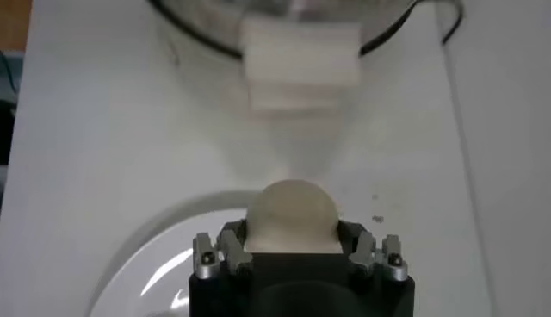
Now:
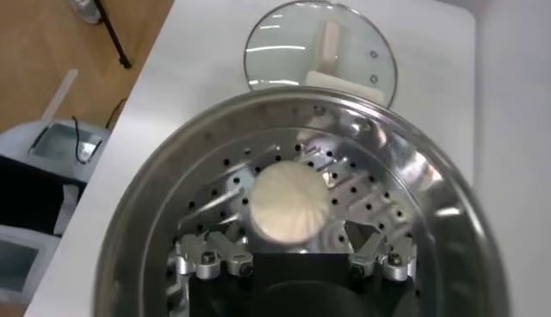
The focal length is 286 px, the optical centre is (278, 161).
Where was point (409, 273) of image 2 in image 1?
on the gripper
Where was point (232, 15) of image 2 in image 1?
out of view
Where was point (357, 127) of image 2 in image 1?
out of view
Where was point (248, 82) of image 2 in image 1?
out of view
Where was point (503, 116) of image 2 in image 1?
out of view
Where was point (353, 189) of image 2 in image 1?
out of view
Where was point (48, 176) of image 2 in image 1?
out of view
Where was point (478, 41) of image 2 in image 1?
out of view
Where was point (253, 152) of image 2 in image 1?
out of view
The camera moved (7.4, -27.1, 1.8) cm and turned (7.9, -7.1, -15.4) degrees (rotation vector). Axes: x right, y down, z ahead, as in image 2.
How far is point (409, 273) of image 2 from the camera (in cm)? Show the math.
In image 1: it moves with the camera, so can't triangulate
Depth by eye ≈ 14.8 cm
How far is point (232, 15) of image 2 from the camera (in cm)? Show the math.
In image 1: out of view, so can't triangulate
Depth by eye ≈ 52.9 cm
